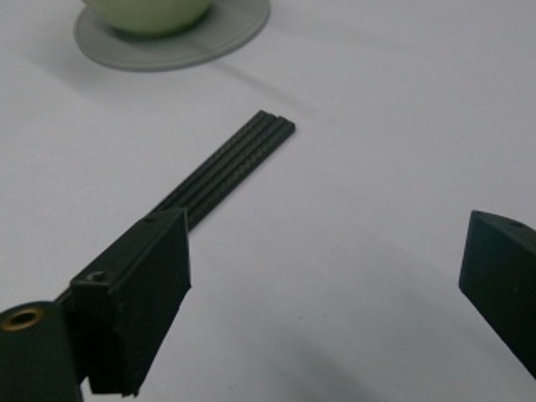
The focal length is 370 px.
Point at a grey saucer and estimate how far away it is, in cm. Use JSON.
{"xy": [211, 44], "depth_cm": 27.1}
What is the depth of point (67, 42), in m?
0.289
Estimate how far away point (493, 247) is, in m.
0.084
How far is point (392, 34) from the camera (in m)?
0.278
